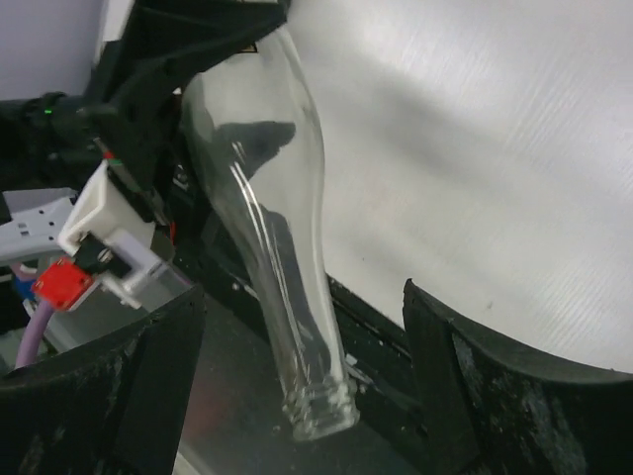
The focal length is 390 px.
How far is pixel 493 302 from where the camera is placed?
423 mm

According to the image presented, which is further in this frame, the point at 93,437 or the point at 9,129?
the point at 9,129

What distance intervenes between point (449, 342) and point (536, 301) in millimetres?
369

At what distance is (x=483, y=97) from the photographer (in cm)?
38.8

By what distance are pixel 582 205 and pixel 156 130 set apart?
1.222ft

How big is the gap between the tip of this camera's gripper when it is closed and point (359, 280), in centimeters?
35.7

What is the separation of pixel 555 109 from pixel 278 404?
0.541 metres

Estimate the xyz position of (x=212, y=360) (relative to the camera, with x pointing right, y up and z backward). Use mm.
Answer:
(-186, -210, -672)

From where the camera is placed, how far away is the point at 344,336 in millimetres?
528

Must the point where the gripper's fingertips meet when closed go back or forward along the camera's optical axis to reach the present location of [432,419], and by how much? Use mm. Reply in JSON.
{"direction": "back", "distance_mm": 43}

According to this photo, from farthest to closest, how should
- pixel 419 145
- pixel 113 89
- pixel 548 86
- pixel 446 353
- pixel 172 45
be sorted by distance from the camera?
pixel 419 145, pixel 548 86, pixel 172 45, pixel 113 89, pixel 446 353

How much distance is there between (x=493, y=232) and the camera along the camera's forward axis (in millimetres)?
408

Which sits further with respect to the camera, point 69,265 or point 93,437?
point 69,265

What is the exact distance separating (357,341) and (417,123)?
0.938 ft

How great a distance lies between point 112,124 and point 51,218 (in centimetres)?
39.2

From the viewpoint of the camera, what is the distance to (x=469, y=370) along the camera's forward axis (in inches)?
3.12

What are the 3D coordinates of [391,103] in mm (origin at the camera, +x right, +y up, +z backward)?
(81, 152, -434)

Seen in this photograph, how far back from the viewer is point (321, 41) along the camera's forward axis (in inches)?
18.08

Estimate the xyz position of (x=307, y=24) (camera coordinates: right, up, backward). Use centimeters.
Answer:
(-1.5, 25.9, -46.4)

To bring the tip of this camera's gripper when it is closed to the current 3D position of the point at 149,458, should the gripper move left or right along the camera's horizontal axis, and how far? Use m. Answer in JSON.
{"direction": "left", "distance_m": 0.036}

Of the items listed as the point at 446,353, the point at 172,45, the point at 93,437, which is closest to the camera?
the point at 93,437

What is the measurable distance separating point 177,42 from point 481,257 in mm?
352

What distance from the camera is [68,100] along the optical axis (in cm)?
22.6

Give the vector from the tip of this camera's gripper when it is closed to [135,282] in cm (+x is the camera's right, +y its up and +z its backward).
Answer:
(-8.3, -0.1, -3.9)

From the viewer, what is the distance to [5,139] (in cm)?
21.9

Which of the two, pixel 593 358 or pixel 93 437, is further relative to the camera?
pixel 593 358

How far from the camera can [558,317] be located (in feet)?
1.292
